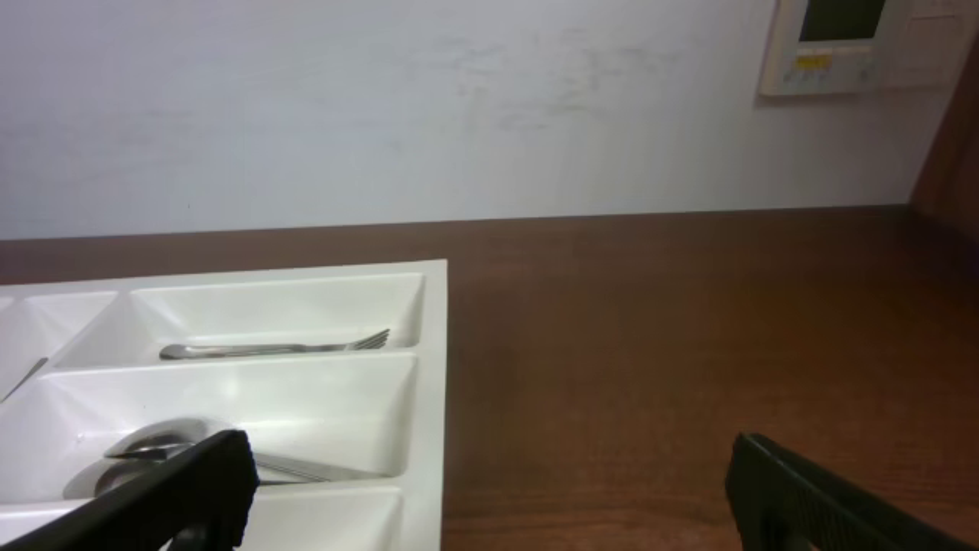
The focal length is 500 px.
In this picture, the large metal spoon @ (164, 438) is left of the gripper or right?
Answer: Left
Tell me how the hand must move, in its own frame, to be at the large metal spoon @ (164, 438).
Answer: 8.0 inches to the left / 6.0 inches down / 6.6 inches forward
